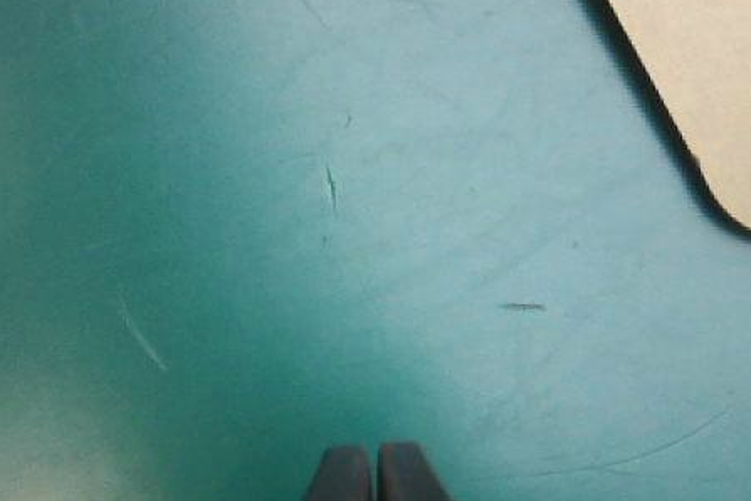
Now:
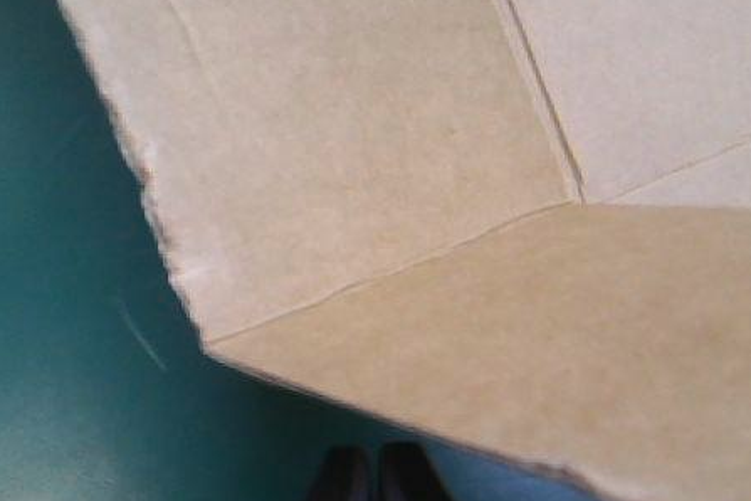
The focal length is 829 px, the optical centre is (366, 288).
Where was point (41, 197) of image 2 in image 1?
[41, 207]
